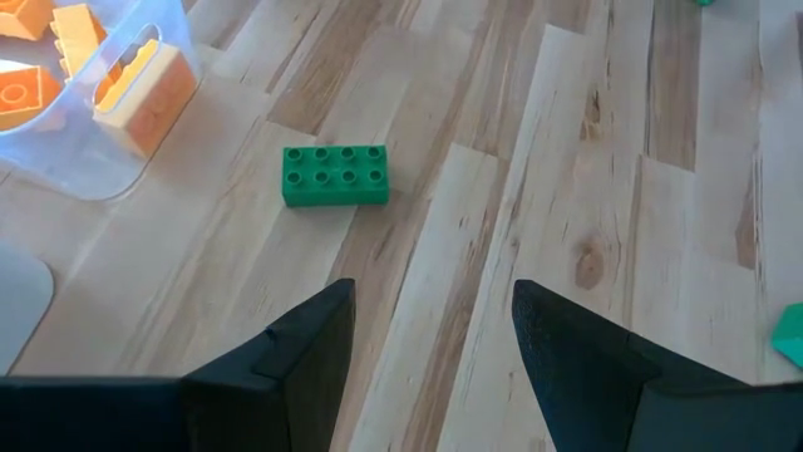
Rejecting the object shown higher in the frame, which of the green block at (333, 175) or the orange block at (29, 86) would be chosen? The green block.
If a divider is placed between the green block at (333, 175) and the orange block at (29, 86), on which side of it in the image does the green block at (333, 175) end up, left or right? Right.
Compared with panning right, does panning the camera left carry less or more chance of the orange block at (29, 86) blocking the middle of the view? More.
